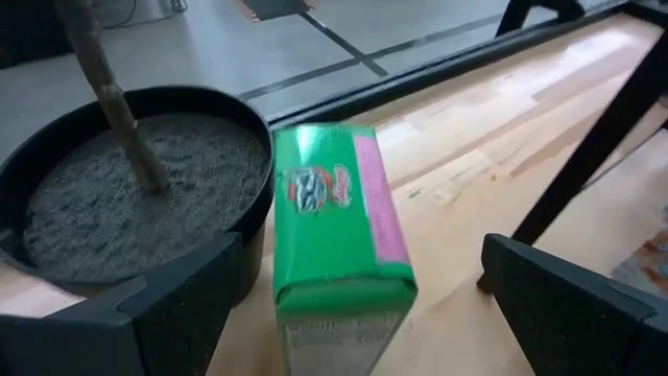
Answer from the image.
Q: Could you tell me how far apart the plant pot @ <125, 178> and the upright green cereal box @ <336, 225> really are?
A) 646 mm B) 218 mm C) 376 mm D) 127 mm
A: D) 127 mm
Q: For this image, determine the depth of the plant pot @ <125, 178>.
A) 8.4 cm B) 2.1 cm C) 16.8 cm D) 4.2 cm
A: C) 16.8 cm
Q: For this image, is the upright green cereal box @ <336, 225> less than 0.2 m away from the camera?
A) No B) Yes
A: B) Yes
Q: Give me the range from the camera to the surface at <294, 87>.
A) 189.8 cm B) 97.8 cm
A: A) 189.8 cm
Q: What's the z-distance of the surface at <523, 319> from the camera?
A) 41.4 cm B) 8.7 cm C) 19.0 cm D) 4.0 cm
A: B) 8.7 cm
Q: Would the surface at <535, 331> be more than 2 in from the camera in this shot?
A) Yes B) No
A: A) Yes
